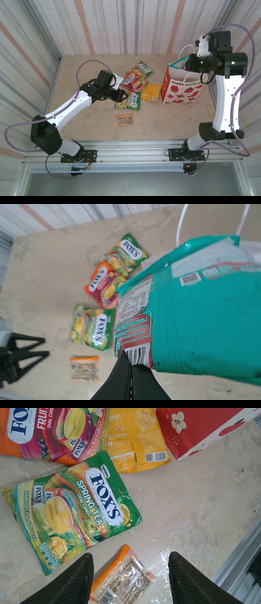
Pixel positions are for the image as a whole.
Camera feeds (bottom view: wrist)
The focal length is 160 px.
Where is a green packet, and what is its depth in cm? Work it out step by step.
Pixel: (78, 514)
Edges: (24, 532), (121, 480)
Size in pixels = √((121 - 24)² + (532 - 480)²) = 110 px
Physical size ≈ 16.2 cm
Distance = focal length × physical size / size in pixels = 160 × 16.2 / 110 = 23.6 cm
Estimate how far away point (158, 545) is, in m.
0.30
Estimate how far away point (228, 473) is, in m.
0.40
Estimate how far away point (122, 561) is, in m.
0.26
